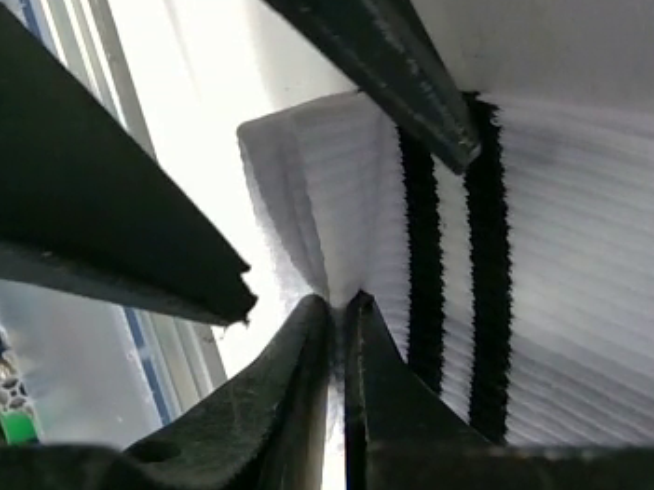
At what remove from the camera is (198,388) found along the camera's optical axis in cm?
30.1

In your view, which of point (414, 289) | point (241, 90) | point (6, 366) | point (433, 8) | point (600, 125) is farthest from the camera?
point (6, 366)

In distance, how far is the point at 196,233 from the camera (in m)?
0.13

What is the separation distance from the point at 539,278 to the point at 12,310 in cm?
58.7

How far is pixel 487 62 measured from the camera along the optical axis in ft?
0.41

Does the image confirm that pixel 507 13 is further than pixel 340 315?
No

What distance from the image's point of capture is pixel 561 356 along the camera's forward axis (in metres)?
0.13

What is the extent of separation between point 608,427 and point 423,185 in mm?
55

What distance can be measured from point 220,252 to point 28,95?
4.0 centimetres

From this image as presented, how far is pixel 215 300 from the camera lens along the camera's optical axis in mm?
123

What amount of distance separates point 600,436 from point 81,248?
3.64 inches

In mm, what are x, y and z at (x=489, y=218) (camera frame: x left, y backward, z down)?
(-30, -132, -5)

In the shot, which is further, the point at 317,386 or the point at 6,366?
the point at 6,366

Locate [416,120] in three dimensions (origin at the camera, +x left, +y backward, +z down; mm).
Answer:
(-12, -98, -17)

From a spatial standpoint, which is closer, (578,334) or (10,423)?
(578,334)

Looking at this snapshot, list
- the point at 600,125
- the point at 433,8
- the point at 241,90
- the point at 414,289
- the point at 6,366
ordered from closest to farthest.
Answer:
1. the point at 600,125
2. the point at 433,8
3. the point at 414,289
4. the point at 241,90
5. the point at 6,366

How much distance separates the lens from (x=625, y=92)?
0.10m

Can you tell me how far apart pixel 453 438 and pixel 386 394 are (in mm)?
17

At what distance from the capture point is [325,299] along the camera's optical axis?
0.14m

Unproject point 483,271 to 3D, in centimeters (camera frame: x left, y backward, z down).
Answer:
(-3.0, -13.7, 0.5)

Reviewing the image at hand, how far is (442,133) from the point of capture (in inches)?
3.99

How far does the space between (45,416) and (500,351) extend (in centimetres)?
61.6

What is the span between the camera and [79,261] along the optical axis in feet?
0.34
